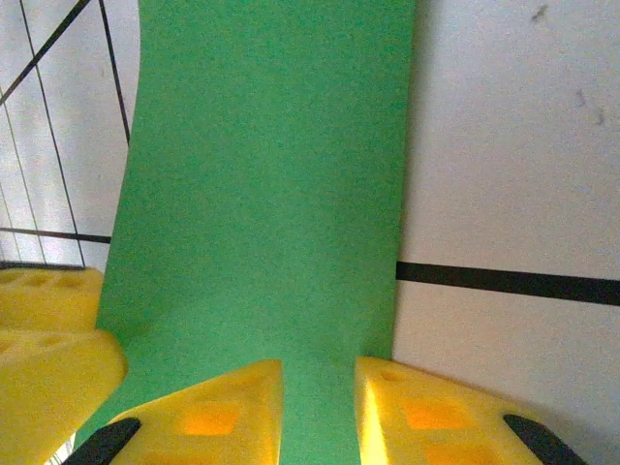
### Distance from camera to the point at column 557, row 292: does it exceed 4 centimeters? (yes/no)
Yes.

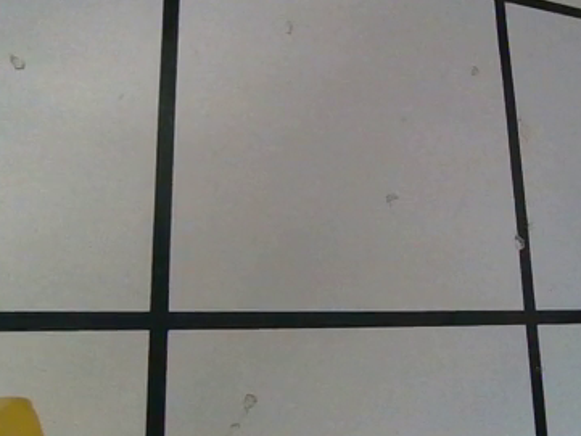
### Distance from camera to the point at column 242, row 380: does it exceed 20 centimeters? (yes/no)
No.

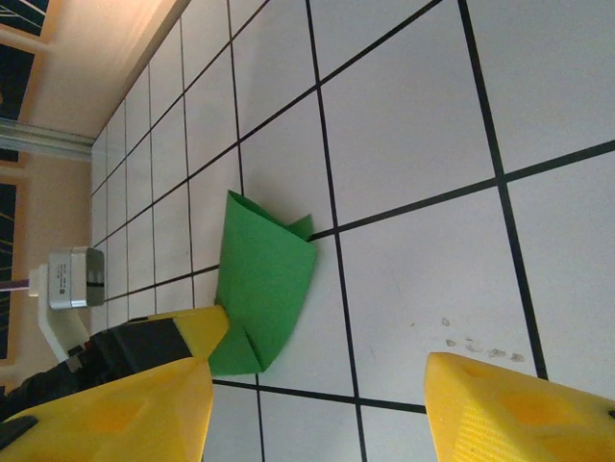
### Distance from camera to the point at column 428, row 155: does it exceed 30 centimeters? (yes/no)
No.

